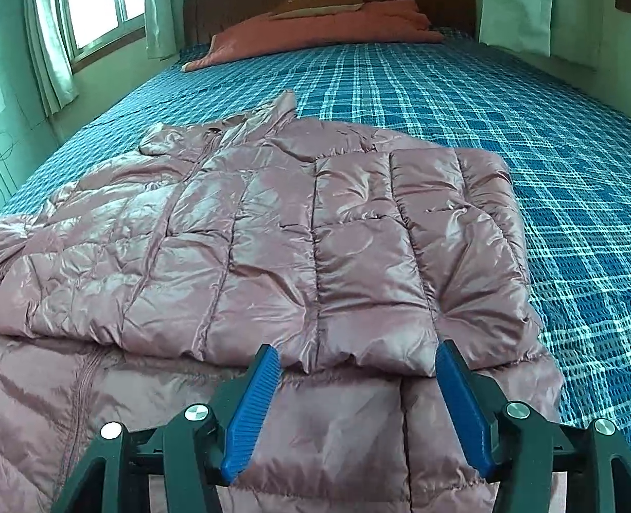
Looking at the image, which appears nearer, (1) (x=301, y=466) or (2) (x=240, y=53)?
(1) (x=301, y=466)

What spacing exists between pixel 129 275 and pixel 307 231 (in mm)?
115

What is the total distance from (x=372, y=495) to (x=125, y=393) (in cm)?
12.0

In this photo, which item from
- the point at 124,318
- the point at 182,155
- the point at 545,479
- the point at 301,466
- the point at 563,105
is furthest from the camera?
the point at 563,105

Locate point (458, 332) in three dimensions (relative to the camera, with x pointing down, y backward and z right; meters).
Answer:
(0.033, -0.124, 0.062)

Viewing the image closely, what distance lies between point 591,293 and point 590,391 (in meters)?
0.069

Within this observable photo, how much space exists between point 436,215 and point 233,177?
15.9cm

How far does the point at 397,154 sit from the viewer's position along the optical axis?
226 millimetres

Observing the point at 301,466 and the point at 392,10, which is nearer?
the point at 301,466

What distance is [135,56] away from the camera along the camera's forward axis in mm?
1387

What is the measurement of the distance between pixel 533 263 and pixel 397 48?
88.6 cm

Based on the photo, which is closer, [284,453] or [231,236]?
[284,453]

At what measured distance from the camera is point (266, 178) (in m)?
0.235

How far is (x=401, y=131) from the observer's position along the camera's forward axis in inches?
12.27

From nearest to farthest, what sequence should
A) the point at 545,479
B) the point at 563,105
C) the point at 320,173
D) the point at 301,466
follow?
1. the point at 545,479
2. the point at 301,466
3. the point at 320,173
4. the point at 563,105

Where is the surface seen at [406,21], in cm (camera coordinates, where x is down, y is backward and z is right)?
(-89.7, -91.9, 30.5)

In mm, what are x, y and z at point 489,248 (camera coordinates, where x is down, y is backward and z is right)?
(-5, -145, 89)

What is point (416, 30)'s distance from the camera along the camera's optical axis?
0.912m

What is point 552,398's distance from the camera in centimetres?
9.3

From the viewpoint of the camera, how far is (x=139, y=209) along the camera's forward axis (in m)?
0.225

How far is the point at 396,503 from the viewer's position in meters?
0.085

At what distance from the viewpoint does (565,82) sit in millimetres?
531

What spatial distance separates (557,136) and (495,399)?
39.4 centimetres
